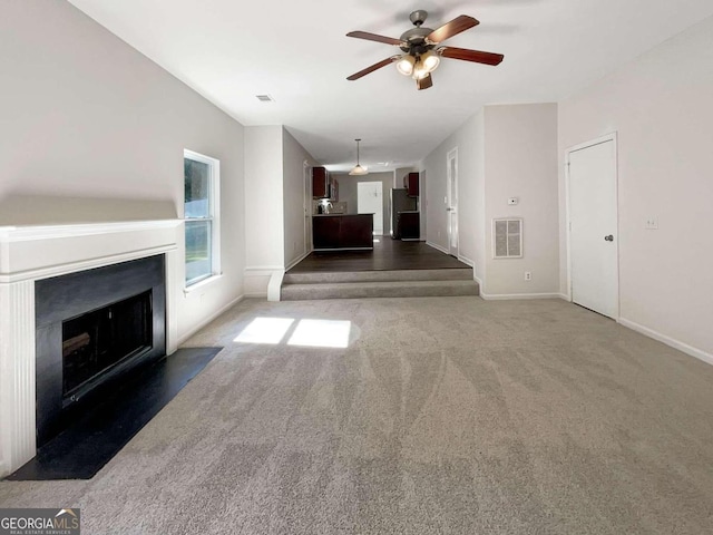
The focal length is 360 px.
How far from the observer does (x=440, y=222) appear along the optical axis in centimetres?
827

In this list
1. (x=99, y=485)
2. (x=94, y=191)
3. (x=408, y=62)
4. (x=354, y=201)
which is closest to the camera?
(x=99, y=485)

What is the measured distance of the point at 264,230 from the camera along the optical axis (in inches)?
220

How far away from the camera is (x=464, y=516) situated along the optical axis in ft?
4.59

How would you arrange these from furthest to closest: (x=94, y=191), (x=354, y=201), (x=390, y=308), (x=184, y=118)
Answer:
(x=354, y=201) → (x=390, y=308) → (x=184, y=118) → (x=94, y=191)

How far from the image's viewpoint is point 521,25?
2.83 meters

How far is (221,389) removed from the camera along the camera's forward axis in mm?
2578

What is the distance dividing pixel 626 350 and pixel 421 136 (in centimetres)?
494

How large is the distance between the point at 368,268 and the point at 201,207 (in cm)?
273

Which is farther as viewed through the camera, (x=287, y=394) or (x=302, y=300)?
(x=302, y=300)

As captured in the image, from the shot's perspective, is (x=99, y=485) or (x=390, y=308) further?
(x=390, y=308)

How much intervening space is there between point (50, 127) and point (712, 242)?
4699 mm

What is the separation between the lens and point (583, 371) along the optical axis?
273 centimetres

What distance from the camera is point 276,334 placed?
12.4 ft

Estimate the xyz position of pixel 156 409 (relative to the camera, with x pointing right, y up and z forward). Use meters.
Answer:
(-1.29, -0.92, 2.33)

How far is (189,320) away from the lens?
3.82 m

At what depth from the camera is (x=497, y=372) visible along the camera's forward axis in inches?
108

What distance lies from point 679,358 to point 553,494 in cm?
234

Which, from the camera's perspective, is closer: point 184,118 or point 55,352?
point 55,352

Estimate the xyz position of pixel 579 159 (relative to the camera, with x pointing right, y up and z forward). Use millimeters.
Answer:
(2773, 1334, 4480)

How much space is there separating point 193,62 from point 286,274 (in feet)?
9.95

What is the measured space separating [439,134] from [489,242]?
2630 mm

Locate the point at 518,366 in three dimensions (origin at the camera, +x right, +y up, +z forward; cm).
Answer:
(129, -78, 286)
